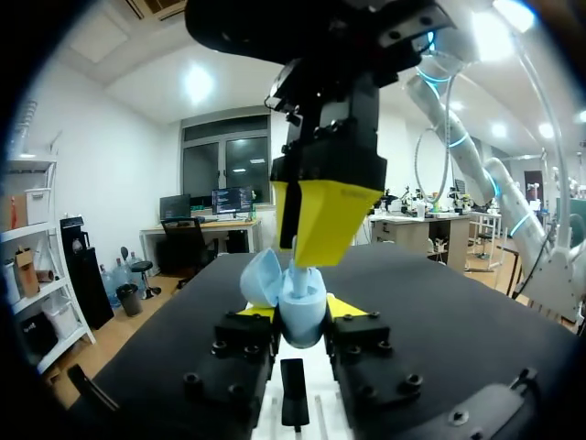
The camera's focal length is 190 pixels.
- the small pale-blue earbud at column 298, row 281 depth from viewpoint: 0.085 metres
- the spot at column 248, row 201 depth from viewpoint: 2.354 metres
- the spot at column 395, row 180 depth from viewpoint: 2.689 metres
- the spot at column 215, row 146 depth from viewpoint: 2.767 metres
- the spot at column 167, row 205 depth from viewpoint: 2.225 metres
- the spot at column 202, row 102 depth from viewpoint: 2.090 metres
